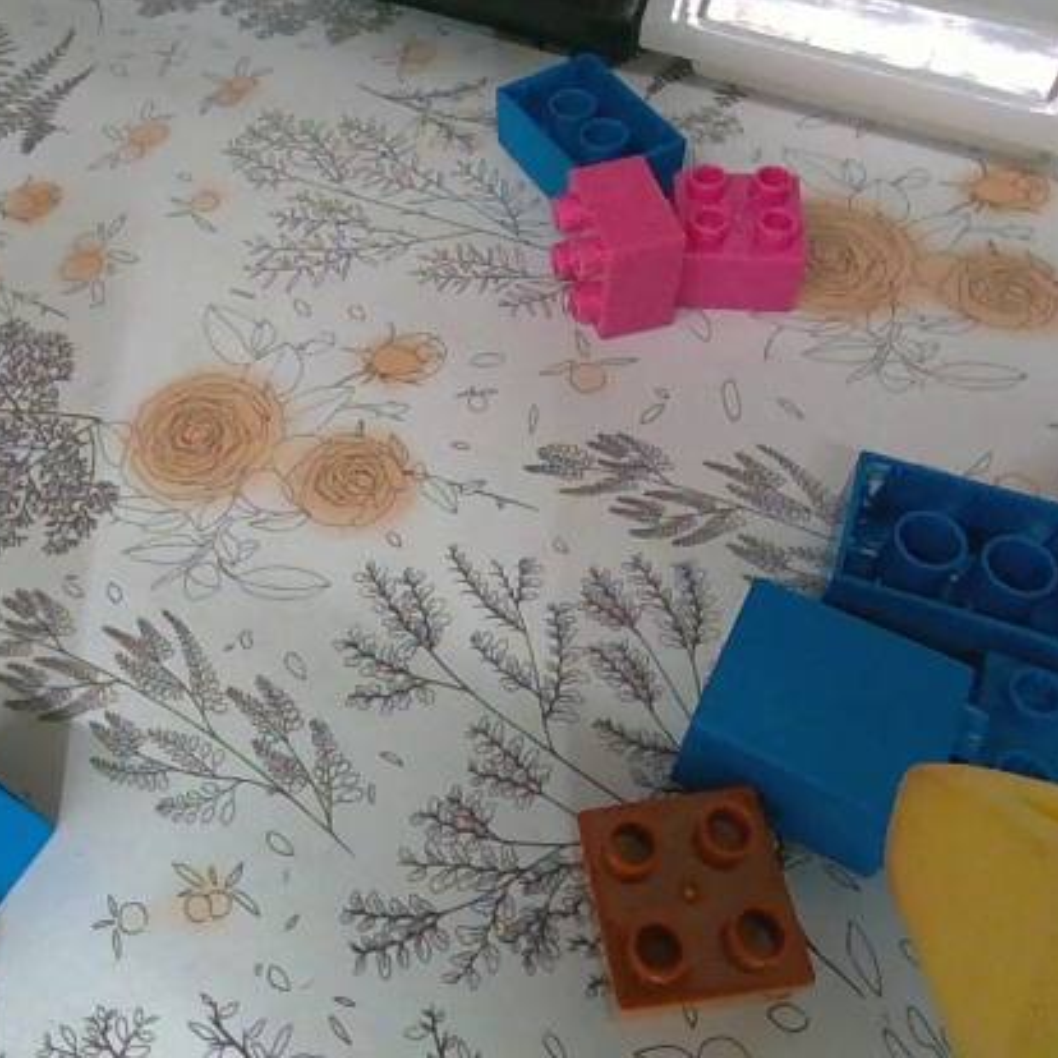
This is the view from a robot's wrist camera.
<question>The orange lego @ (696, 916) doesn't move. Which direction in the frame, up or down, does the blue lego @ (821, 706) have to travel to reach it?</question>
<answer>down</answer>
<question>Based on the image, is the orange lego @ (696, 916) more than 2 cm across? Write 1 for yes and 0 for no.</question>
<answer>1</answer>
